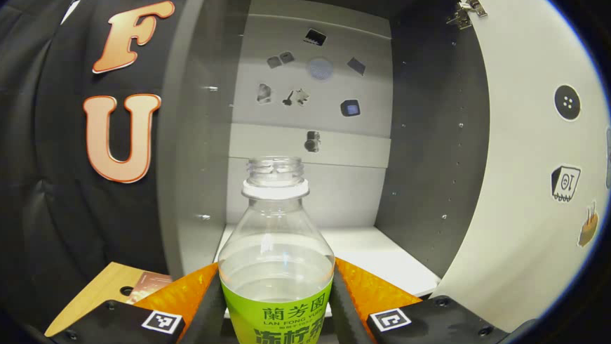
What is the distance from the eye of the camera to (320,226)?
517mm

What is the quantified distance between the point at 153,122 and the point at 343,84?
20.92 inches

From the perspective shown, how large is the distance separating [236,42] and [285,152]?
27.1 centimetres

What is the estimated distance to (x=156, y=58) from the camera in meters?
0.488

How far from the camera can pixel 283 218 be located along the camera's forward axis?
10.5 cm

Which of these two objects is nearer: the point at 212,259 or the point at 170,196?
the point at 170,196

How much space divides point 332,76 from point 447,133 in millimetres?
286

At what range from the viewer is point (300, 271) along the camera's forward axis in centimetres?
9.6

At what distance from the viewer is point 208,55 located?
188 mm

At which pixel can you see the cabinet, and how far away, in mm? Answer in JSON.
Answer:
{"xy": [425, 135], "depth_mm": 385}

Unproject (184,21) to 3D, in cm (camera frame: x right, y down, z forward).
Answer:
(-9.0, -13.3, 11.8)

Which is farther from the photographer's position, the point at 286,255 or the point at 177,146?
the point at 177,146

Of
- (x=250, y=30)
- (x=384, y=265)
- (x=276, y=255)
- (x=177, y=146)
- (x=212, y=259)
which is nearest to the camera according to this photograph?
(x=276, y=255)

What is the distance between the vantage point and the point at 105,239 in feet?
1.875

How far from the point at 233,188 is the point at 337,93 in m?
0.330

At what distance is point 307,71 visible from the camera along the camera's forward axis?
45.1cm

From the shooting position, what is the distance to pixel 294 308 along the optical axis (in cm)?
8.9

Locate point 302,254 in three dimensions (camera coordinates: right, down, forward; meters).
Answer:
(0.000, 0.045, 0.101)
